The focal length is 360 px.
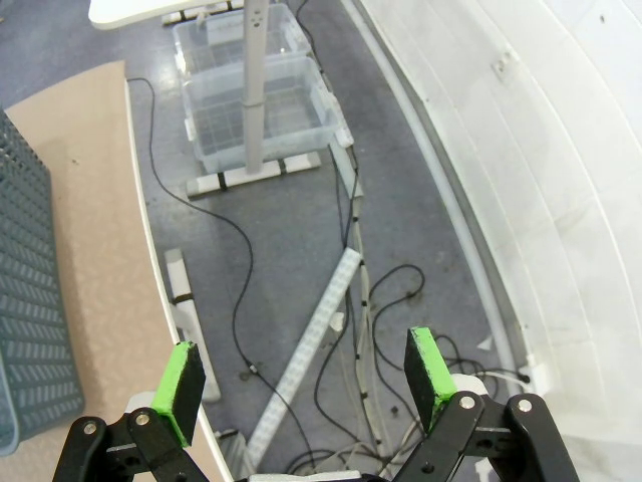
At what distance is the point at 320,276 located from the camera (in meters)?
1.270

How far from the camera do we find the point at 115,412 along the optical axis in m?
0.280

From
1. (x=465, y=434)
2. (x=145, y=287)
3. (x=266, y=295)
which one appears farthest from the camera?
(x=266, y=295)

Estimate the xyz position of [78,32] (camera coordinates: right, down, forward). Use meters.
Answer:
(-1.317, -1.186, 1.408)

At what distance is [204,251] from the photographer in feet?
4.050

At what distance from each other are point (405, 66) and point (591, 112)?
3.166 ft

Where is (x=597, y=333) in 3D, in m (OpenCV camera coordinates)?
(0.848, 0.254, 0.869)

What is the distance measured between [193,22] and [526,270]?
173.3cm

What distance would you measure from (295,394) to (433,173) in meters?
1.019

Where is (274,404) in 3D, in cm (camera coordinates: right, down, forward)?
(-15.3, 50.6, 112.8)

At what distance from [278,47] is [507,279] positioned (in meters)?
1.389

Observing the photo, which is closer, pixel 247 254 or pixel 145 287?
pixel 145 287

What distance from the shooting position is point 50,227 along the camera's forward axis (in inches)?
12.10

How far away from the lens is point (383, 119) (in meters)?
1.495

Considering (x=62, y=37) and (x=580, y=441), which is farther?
(x=62, y=37)

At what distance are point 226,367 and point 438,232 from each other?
936 mm

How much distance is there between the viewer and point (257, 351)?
1.173 meters

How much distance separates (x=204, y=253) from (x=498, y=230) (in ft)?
3.518

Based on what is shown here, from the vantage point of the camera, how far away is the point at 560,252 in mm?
974

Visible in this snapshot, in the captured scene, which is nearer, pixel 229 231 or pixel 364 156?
pixel 229 231

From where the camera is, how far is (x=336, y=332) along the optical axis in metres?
1.228

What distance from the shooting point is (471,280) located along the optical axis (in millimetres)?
1351

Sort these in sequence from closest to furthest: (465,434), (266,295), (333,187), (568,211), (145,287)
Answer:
(465,434), (145,287), (568,211), (266,295), (333,187)
